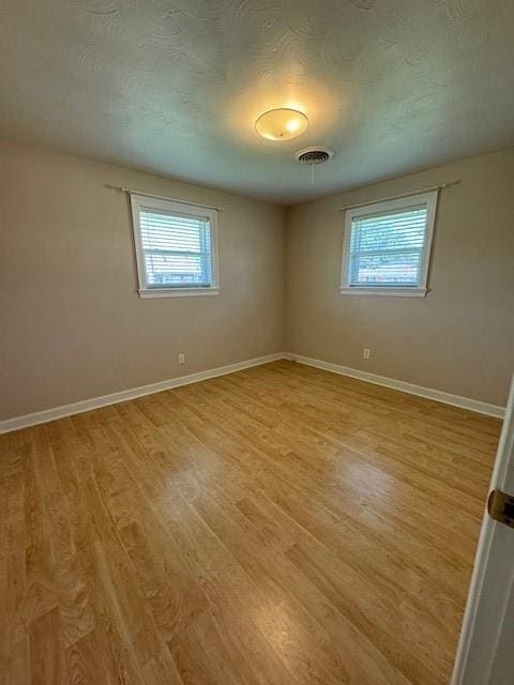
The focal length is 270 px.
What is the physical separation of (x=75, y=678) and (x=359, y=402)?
275cm

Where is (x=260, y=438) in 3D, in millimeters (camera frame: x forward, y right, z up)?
(2338, 32, -821)

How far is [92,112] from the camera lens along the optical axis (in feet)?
6.10

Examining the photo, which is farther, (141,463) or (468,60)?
(141,463)

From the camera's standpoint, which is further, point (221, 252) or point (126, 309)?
point (221, 252)

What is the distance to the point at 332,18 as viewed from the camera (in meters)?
1.22

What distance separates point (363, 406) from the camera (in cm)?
292

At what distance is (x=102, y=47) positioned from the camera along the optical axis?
4.43 feet

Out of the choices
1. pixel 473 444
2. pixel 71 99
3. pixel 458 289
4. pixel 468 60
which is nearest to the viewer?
pixel 468 60

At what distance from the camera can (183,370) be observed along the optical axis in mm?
3564

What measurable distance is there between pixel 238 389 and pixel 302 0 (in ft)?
10.0

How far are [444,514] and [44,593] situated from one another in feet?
6.69

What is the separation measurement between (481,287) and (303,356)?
2.43 metres

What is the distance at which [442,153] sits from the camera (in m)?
2.48

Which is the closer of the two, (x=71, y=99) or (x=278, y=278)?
(x=71, y=99)

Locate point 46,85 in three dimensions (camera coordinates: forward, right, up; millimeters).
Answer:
(1595, -1230, 1505)

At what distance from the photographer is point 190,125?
201 cm

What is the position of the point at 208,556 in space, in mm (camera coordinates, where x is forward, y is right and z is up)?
(1342, -240, -1051)

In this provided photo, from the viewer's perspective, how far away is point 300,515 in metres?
1.57

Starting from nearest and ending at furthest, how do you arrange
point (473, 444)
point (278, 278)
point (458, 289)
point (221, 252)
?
point (473, 444), point (458, 289), point (221, 252), point (278, 278)

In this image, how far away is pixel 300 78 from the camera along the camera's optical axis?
5.11 feet

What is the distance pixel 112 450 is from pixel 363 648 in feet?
6.45

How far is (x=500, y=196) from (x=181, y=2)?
2843mm
